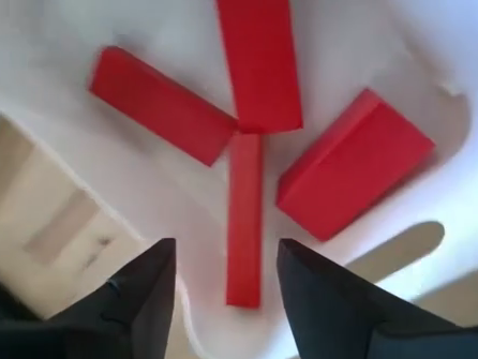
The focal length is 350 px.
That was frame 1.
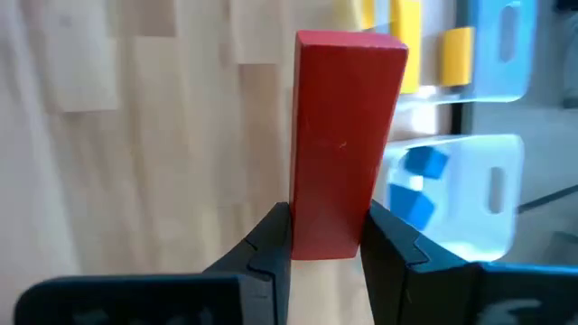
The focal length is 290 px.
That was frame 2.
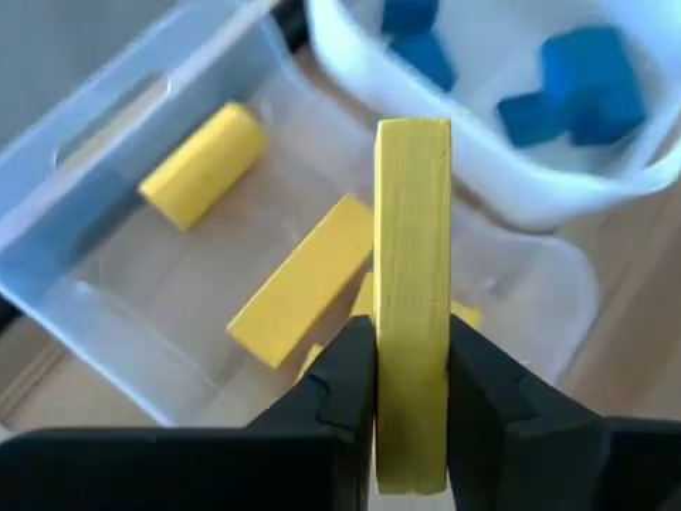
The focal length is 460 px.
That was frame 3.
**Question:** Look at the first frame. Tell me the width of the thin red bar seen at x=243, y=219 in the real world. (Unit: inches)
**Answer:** roughly 0.6 in

